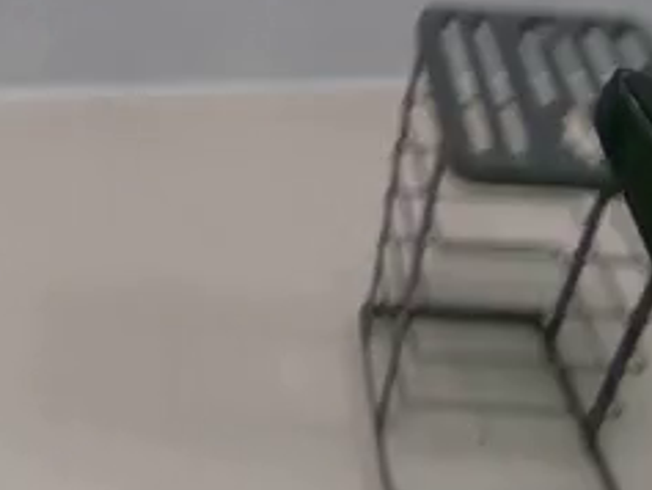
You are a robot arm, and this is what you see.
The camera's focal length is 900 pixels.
Q: how far away is the surface at [72, 397] from the surface at [103, 92]
Report lengths in metres.
A: ~0.395 m
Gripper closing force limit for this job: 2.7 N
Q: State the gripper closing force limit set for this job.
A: The gripper closing force limit is 2.7 N.
Q: what depth is the rack at [510, 273] at
Report lengths in metres.
A: ~0.653 m
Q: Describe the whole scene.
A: A dark frame with thin legs and a slotted grey top stands on the right side of a plain beige surface. A dark green or black object pokes in at the right edge, and a bluish-grey band runs along the top. The image is blurry, and the left side is mostly empty.
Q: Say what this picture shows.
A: A blurry view of a dark metal-framed stand with a slotted top, set against a plain beige surface.
Q: Estimate depth: the surface at [204, 298]. Report lengths in metres.
A: ~0.588 m
Q: how far away is the rack at [510, 273] from the surface at [204, 298]
Report lengths in metres.
A: ~0.216 m
